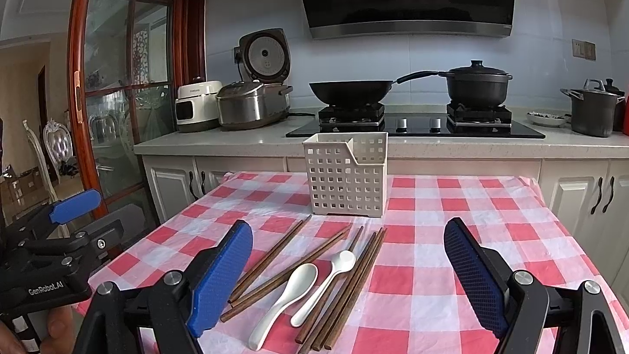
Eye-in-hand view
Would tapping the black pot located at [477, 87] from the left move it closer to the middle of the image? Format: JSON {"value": "no"}
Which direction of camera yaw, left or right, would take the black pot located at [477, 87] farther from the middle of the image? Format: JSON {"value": "left"}
